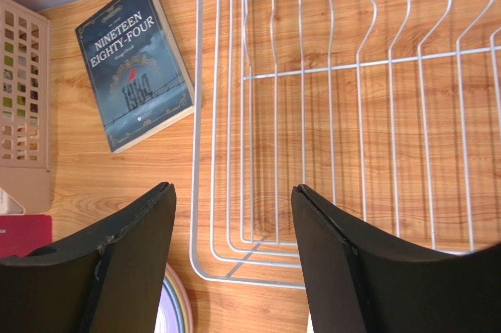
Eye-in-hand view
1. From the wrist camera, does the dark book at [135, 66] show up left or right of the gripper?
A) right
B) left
B
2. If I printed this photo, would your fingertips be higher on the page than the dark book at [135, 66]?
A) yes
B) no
B
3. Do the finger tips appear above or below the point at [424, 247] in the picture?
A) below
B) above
B
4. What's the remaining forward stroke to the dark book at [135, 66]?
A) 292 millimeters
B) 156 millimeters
A
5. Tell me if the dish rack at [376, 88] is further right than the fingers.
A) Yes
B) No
A
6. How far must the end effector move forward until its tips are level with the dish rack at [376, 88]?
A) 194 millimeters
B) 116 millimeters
A
